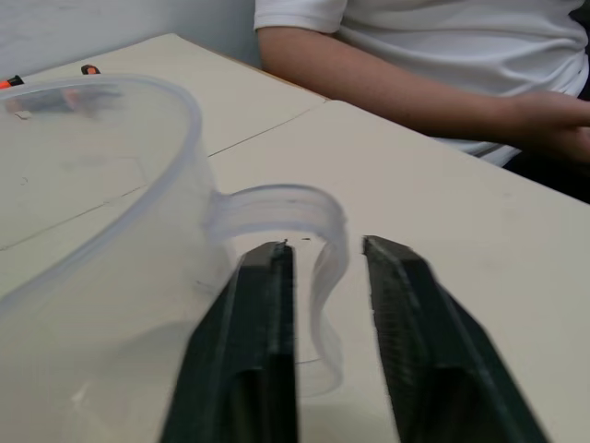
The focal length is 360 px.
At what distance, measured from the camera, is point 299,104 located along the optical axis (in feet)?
1.075

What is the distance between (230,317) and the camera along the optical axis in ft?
0.207

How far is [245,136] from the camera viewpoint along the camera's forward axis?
28.2 cm

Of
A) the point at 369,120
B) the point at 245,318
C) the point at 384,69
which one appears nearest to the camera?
the point at 245,318

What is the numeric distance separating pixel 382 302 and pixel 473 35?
0.476 metres

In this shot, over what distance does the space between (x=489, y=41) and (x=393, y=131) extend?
279 millimetres

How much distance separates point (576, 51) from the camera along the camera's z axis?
0.487 meters

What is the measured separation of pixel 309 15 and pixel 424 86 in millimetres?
165

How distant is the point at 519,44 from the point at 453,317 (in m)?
0.521

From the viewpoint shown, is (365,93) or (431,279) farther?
(365,93)

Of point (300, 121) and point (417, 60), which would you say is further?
point (417, 60)

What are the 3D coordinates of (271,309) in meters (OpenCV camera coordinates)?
(-0.004, 0.016, 0.064)

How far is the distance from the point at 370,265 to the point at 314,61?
0.381m

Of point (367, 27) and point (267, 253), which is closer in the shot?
point (267, 253)

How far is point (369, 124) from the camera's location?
0.948ft

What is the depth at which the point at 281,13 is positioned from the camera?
437mm

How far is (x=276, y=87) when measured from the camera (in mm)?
373

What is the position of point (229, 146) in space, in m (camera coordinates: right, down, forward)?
(-0.049, -0.055, 0.271)

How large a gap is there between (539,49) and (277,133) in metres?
0.401

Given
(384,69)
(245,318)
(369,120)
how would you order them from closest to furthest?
1. (245,318)
2. (369,120)
3. (384,69)

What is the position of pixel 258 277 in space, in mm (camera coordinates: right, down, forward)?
(-7, 11, 71)

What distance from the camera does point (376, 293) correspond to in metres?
0.087

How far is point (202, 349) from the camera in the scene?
0.201 ft
